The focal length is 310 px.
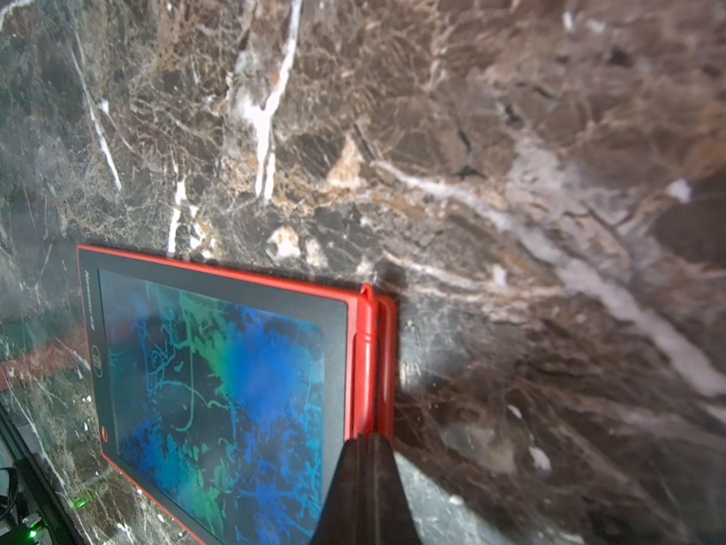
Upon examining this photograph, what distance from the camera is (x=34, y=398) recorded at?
0.976 feet

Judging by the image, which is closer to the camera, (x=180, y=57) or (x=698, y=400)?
(x=698, y=400)

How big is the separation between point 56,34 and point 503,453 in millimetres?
313

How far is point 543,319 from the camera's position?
2.95 inches

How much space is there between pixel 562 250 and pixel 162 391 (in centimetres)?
18.9

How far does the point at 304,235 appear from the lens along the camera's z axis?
109mm

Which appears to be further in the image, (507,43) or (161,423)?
(161,423)

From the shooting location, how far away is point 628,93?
6.3cm

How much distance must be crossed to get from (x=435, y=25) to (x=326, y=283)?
0.075 m

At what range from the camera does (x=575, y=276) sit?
7.1 centimetres

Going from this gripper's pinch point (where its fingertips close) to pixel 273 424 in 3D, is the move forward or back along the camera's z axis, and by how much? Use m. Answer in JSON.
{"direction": "forward", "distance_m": 0.025}

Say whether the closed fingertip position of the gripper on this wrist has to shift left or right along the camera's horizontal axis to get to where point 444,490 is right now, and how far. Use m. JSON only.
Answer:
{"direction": "right", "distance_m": 0.025}

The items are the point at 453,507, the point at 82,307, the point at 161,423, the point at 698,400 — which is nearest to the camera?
the point at 698,400

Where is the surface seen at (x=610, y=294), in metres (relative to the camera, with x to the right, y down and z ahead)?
(0.055, 0.005, 0.068)

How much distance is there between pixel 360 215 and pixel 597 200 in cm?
6.0

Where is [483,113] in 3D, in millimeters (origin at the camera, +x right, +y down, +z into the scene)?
(30, -37, 77)

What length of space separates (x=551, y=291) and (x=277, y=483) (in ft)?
0.394

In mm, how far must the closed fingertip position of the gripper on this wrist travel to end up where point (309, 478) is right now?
33

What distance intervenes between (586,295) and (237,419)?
5.24 inches

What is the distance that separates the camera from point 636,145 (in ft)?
0.209

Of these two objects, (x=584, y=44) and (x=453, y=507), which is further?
(x=453, y=507)

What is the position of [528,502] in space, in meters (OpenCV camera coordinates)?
(0.044, 0.057, 0.081)

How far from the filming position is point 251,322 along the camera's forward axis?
119 millimetres

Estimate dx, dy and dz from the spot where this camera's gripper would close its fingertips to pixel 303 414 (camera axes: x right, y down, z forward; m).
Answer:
(-0.022, -0.004, 0.016)

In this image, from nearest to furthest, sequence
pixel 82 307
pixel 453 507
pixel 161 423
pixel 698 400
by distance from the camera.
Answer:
pixel 698 400, pixel 453 507, pixel 161 423, pixel 82 307

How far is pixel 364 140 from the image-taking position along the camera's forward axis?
0.094 meters

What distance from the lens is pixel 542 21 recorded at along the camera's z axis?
0.070 metres
